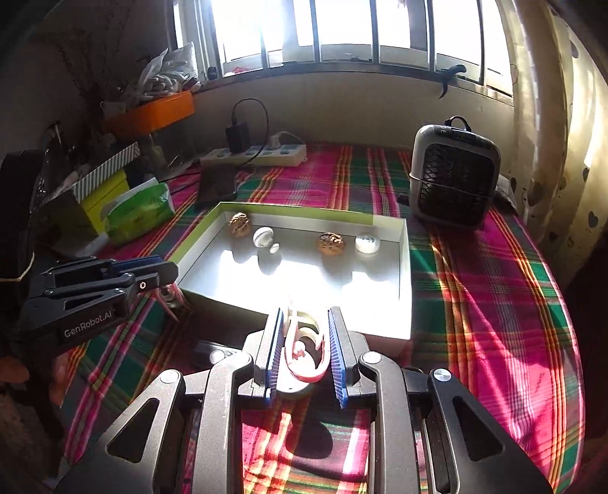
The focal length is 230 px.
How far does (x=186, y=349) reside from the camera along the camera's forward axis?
19.0 centimetres

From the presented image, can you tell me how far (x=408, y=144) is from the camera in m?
0.501

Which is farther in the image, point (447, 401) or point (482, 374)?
point (482, 374)

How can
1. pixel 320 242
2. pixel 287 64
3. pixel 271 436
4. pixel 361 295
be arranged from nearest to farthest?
pixel 271 436
pixel 361 295
pixel 320 242
pixel 287 64

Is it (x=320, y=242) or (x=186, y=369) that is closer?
(x=186, y=369)

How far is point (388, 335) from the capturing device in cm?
14.8

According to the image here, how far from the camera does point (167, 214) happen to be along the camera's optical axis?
0.347 metres

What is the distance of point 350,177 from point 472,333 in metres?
0.326

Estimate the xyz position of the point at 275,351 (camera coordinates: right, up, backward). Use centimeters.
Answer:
(-1.1, -3.8, -8.6)

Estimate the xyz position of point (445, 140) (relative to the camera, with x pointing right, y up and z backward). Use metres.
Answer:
(0.165, 0.132, -0.209)

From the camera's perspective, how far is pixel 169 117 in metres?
0.446

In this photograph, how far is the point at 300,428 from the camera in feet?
0.449

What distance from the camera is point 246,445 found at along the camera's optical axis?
12.8cm

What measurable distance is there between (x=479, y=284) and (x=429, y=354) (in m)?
0.113

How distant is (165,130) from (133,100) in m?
0.138

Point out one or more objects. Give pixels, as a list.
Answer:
- pink-and-white hook (304, 353)

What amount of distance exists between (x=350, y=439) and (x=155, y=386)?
140mm

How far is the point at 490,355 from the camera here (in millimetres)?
149
